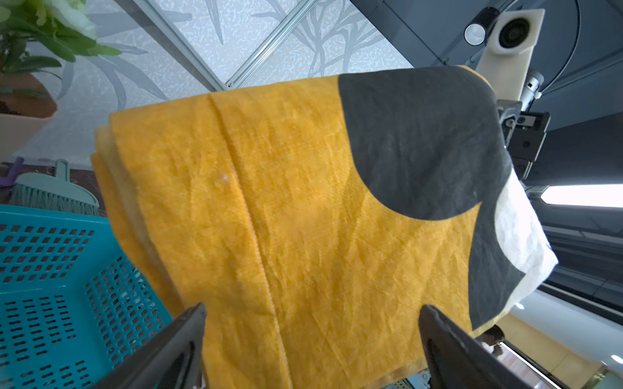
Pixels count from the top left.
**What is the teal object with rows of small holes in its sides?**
It is a plastic basket, like a laundry basket.

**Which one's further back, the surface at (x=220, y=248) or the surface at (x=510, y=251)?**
the surface at (x=510, y=251)

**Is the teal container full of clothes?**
No, it looks empty.

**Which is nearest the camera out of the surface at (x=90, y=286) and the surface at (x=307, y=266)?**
the surface at (x=307, y=266)

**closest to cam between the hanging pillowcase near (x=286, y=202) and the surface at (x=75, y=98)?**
the hanging pillowcase near (x=286, y=202)

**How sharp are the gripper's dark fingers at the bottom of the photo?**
They are blurry and out of focus.

